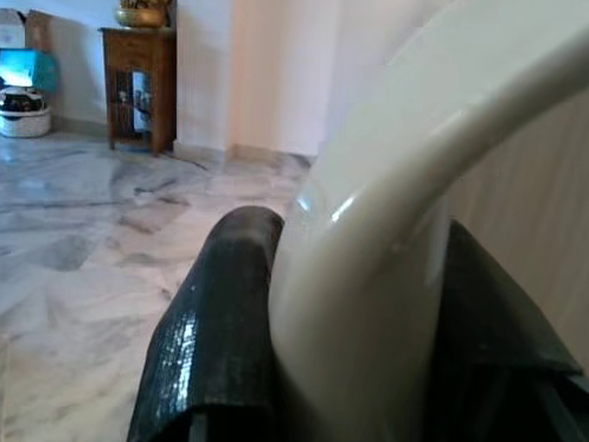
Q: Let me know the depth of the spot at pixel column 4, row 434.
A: 0.915 meters.
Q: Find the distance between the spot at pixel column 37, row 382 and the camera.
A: 1.044 meters.
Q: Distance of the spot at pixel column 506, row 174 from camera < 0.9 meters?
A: Yes.
